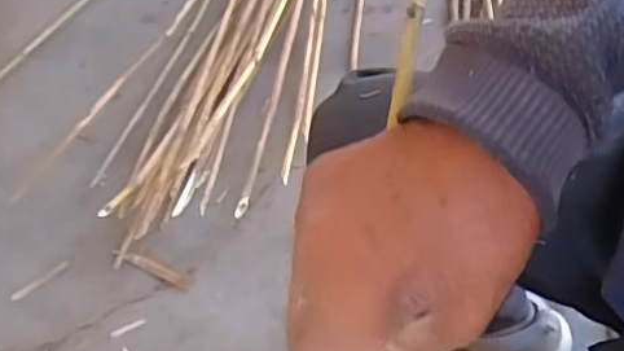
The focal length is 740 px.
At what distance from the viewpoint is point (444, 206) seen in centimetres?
24.6

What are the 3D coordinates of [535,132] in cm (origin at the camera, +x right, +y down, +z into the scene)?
(7.5, -1.4, 24.1)

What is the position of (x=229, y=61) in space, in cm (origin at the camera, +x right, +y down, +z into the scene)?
(-11.8, -16.9, 109.4)

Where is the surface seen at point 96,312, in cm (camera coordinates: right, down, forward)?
(-26.7, 17.0, 96.9)

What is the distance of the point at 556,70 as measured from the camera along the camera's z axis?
0.802 feet

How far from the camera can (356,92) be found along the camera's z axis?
48.8 centimetres

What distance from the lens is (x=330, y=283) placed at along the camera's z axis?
0.810 feet

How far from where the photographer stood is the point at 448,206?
0.246 meters

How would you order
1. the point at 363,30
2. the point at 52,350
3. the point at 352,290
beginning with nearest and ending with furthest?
the point at 352,290 < the point at 52,350 < the point at 363,30

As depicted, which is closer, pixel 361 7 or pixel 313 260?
pixel 313 260

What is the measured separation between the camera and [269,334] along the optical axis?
3.014ft

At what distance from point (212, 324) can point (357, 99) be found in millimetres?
538

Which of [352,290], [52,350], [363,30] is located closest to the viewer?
[352,290]

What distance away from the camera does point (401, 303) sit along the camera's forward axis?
24.8 centimetres

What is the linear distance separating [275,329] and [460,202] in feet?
2.309

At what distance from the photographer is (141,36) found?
1249 millimetres

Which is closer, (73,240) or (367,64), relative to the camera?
(73,240)

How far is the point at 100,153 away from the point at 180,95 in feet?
0.484

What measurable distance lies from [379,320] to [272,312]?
0.703 meters

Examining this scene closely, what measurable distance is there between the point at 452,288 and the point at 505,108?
0.064m

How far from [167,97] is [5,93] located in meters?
0.302

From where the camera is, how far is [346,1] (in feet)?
4.001

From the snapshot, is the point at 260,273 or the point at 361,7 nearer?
the point at 260,273
